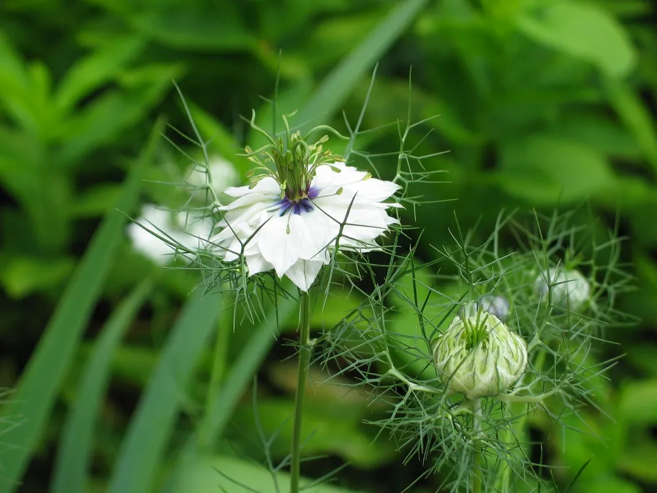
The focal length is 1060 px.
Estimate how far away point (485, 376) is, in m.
0.218
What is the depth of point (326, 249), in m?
0.218
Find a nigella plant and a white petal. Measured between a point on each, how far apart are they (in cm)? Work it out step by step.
Nigella plant: pixel (302, 210), depth ~ 23.2 cm
White petal: pixel (285, 242), depth ~ 21.7 cm
Gap in the image plane ~ 0.8 cm
Depth gap = 23.2 - 21.7 = 1.5 cm
Straight-line distance = sqrt(gap in the image plane**2 + depth gap**2) = sqrt(0.8**2 + 1.5**2) = 1.7 cm
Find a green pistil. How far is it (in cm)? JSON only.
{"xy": [290, 160], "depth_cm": 23.2}
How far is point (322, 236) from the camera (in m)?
0.220
